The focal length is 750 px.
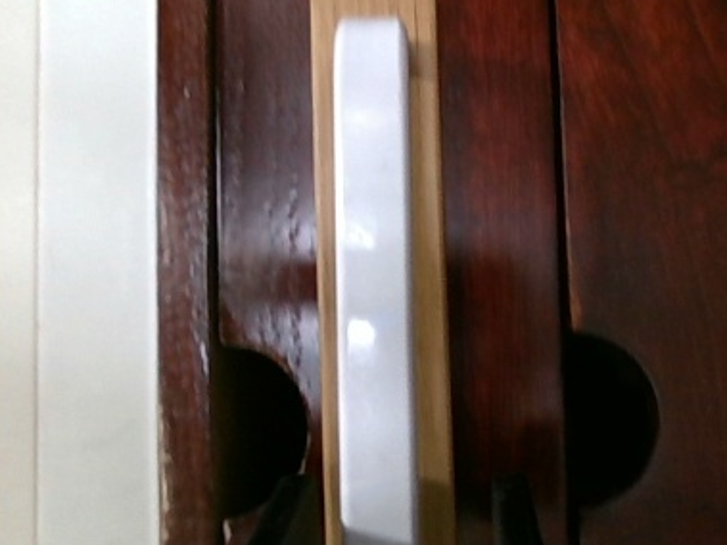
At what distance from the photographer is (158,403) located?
7.06 inches

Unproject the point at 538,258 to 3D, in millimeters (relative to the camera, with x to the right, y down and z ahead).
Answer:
(40, -3, 167)

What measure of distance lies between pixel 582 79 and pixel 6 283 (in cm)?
14.2

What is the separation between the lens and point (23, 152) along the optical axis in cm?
18.3

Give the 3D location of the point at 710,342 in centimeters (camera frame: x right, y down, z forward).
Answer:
(8.0, 1.6, 16.4)

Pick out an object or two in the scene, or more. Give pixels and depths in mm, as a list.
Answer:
- glossy white handle [373,342]: 139 mm

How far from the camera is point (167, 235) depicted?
17.8 cm

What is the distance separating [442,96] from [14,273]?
0.354ft

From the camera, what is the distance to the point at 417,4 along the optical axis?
166 mm

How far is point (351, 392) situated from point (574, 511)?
0.065m

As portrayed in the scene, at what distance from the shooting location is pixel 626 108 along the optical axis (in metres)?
0.165

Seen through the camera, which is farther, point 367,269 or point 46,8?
point 46,8

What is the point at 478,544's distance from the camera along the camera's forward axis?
170 millimetres

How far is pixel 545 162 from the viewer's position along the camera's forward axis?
0.547ft

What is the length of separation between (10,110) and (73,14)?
2.7 centimetres

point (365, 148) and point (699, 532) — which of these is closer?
point (365, 148)

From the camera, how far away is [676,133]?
16.4 cm
